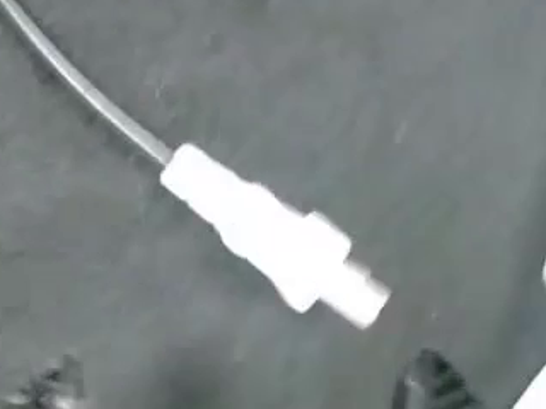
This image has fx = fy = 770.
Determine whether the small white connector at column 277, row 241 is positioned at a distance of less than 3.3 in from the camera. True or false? false
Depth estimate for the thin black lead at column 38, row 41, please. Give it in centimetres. roughly 15.0 cm
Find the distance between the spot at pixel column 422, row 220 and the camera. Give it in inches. roughly 7.1 in
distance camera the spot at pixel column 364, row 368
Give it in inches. roughly 7.6 in
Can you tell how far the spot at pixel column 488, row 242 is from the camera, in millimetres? roughly 187 mm
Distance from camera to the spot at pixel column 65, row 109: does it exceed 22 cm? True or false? false
